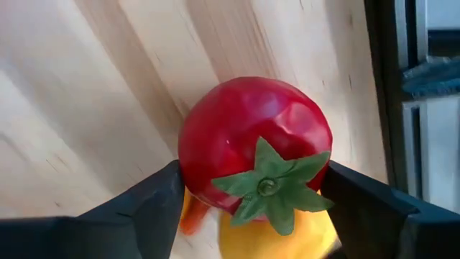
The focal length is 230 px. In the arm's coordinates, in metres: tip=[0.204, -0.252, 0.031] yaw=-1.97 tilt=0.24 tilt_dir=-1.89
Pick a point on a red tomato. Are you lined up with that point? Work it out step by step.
Red tomato: at (256, 147)
Spot straight below the gripper: (256, 169)
Error right in the picture: about -0.008 m
Error up in the picture: about 0.022 m
Picture right, in the arm's axes = (cos(yaw), sin(yaw)) = (cos(-1.97), sin(-1.97)) = (-0.389, -0.921)
Picture up, in the arm's axes = (-sin(yaw), cos(yaw)) = (0.921, -0.389)
Move = error right * picture right + error up * picture up = -0.008 * (-0.389, -0.921) + 0.022 * (0.921, -0.389) = (0.023, -0.001) m
New position = tip + move = (0.204, -0.252) + (0.023, -0.001) = (0.227, -0.253) m
Length of the move = sqrt(0.023^2 + (-0.001)^2) = 0.023 m
Lined up (within 0.02 m)? 0.023 >= 0.02, so no
